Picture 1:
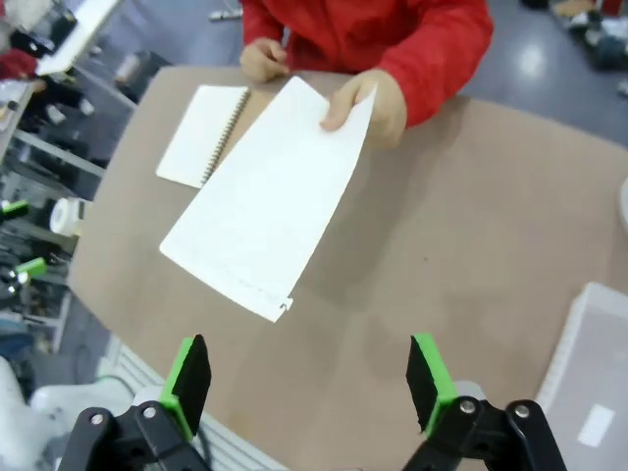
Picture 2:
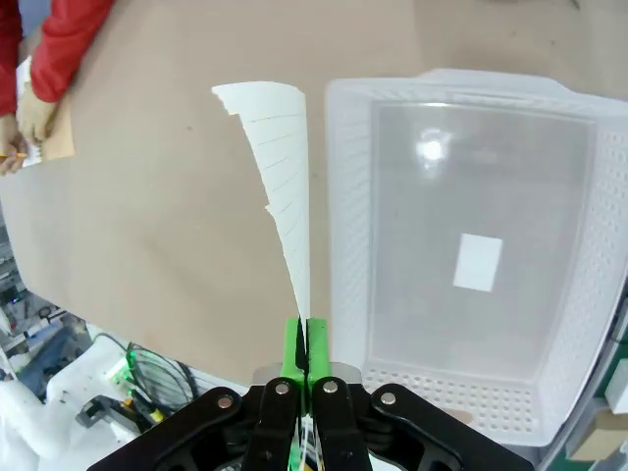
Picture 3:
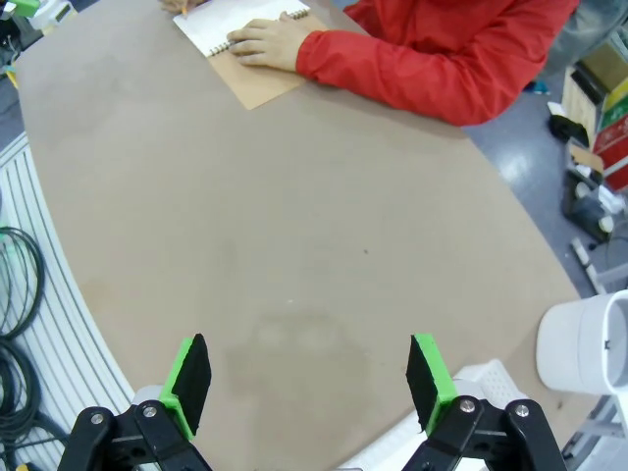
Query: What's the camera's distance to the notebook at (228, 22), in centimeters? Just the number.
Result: 52.3
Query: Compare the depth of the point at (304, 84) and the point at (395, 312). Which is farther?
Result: point at (304, 84)
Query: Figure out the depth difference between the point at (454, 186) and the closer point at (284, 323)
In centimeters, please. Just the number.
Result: 6.6
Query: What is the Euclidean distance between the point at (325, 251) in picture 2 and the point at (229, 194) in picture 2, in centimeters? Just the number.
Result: 11.8
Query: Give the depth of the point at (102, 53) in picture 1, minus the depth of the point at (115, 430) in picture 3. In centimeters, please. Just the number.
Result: 281.8
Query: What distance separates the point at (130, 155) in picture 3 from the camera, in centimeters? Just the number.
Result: 45.2
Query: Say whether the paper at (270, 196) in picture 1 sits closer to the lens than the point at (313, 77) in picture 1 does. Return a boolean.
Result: true
